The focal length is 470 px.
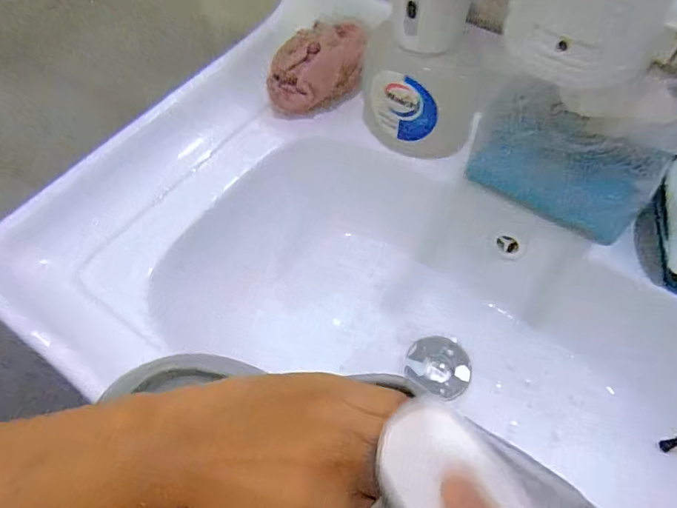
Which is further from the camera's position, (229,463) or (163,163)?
(163,163)

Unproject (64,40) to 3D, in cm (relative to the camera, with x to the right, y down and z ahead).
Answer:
(-30.5, -23.8, 52.1)

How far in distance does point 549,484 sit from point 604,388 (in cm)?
21.2

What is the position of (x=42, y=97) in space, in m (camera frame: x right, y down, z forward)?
(-0.340, -0.180, 0.537)

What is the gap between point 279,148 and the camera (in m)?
0.42

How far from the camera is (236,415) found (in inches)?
8.38

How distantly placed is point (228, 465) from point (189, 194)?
24.8 centimetres

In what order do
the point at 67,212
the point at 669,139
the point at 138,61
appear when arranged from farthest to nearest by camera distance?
the point at 138,61, the point at 67,212, the point at 669,139

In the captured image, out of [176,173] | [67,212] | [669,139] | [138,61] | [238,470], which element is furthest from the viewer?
[138,61]

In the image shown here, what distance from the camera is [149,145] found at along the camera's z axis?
395 millimetres

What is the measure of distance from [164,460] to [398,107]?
29.1cm

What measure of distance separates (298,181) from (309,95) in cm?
7.6

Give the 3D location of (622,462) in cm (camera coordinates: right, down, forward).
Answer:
(21.8, 16.0, 35.9)

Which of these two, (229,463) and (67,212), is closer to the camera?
(229,463)

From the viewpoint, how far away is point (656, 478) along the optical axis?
1.117ft

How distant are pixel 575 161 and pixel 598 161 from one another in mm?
14

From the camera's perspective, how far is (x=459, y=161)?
385mm

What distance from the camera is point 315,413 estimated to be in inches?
8.18

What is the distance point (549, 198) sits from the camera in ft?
1.17

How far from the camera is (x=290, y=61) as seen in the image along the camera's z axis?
403 mm

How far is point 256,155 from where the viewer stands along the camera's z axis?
0.41m

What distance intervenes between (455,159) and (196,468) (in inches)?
11.70

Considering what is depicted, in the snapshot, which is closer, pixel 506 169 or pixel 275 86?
pixel 506 169
